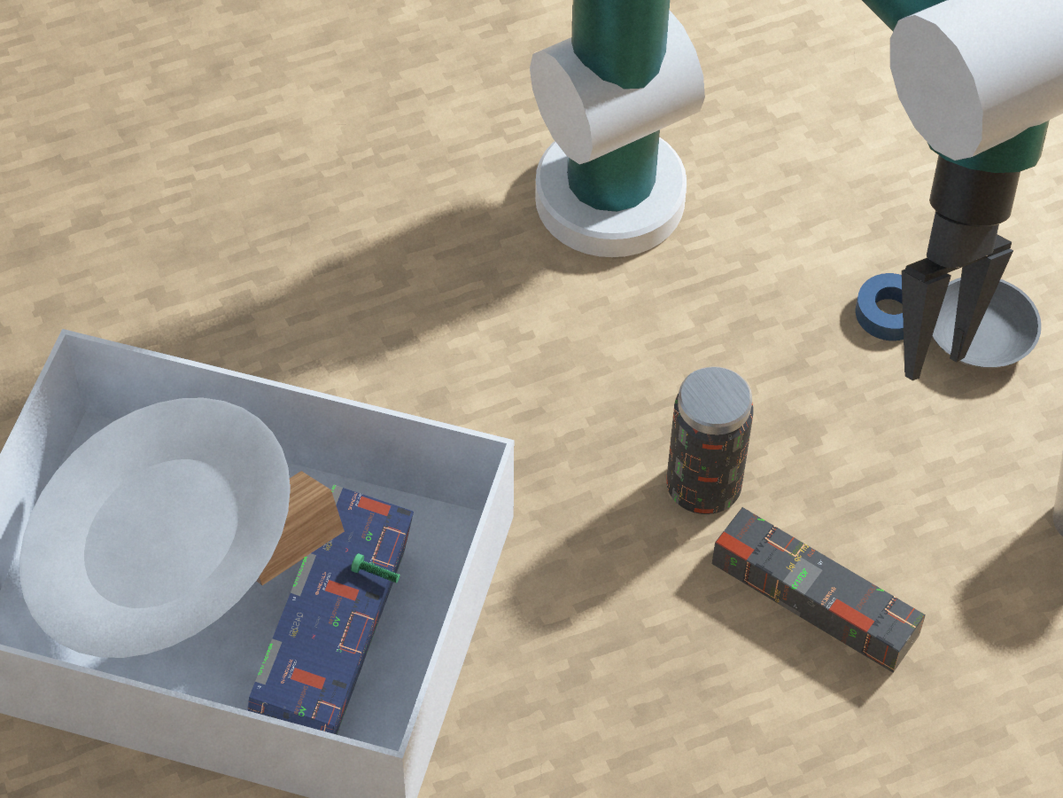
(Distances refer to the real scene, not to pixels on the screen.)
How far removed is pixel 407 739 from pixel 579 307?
531mm

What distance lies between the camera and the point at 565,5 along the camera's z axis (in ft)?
7.840

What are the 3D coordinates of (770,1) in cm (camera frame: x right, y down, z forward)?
(24.2, -40.3, 239.6)

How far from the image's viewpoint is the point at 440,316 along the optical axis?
85.37 inches

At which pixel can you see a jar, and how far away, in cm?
(709, 440), 195.0 cm

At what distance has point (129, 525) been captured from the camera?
1.935m

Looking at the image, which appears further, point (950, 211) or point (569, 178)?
point (569, 178)

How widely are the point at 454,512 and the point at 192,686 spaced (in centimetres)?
27.2

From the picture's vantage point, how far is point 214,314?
2167 millimetres

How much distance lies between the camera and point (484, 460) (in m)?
1.978

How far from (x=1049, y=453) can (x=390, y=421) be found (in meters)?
0.589

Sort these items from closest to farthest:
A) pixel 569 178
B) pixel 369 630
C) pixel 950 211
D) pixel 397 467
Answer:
1. pixel 950 211
2. pixel 369 630
3. pixel 397 467
4. pixel 569 178

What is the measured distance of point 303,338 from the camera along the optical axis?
2153 mm

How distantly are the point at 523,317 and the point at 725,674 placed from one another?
1.320ft

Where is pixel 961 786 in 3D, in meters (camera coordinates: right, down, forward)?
(0.347, 0.312, 1.908)

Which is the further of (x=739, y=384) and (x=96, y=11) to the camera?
(x=96, y=11)

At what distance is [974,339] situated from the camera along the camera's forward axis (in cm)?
215.5

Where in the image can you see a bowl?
(997, 329)

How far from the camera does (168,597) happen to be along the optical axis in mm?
1880
